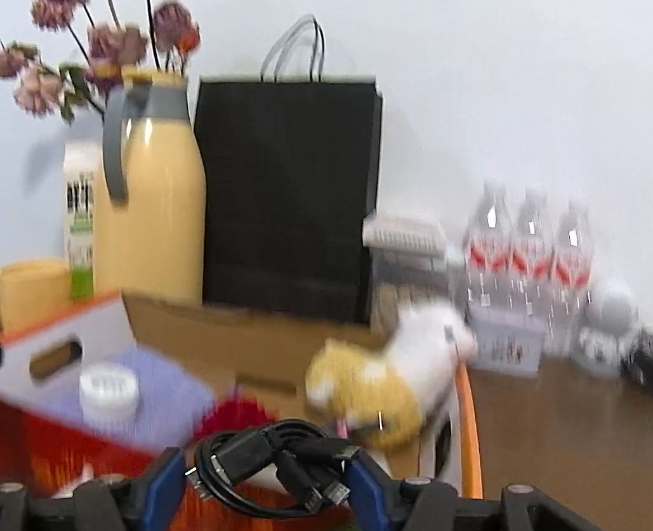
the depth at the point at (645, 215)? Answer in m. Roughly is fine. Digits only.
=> 0.60
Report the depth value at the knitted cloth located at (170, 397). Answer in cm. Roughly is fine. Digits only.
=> 32
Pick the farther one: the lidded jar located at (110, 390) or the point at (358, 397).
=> point at (358, 397)
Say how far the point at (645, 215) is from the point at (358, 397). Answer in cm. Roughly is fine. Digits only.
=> 58
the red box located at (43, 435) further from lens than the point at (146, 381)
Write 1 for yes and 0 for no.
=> 0
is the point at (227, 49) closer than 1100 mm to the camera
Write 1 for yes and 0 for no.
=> 1
